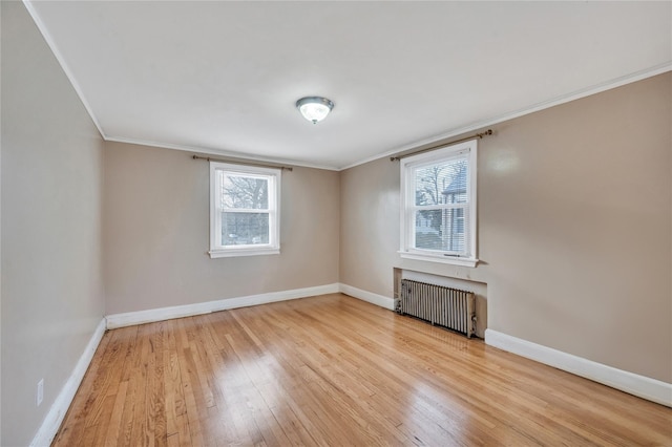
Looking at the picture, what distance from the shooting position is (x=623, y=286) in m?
2.25

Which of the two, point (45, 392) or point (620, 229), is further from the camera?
point (620, 229)

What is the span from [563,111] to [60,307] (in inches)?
169

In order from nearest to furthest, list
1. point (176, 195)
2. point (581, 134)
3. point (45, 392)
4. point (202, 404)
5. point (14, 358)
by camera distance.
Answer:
point (14, 358) < point (45, 392) < point (202, 404) < point (581, 134) < point (176, 195)

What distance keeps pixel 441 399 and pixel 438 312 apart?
5.24 feet

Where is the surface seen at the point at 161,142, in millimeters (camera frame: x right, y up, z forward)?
(-2377, 1107, 3854)

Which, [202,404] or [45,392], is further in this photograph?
[202,404]

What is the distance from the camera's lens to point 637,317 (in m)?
2.18

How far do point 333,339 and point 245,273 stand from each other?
6.58ft

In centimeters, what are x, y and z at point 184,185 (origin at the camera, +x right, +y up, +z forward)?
(-219, 55, 409)

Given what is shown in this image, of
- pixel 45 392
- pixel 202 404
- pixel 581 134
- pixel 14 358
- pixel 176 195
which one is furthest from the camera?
pixel 176 195

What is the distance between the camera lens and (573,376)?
246 cm

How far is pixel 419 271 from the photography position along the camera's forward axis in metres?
3.98

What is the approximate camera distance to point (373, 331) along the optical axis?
3529 millimetres

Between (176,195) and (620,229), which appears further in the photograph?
(176,195)

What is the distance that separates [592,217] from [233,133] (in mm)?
3758

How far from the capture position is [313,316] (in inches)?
160

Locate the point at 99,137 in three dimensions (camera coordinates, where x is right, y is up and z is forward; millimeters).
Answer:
(-2727, 986, 3264)

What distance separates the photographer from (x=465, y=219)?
3375 mm

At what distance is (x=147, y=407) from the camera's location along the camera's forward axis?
6.72 feet

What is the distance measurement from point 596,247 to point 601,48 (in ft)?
4.95

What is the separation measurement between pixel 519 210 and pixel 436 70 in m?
1.68

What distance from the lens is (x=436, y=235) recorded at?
376cm
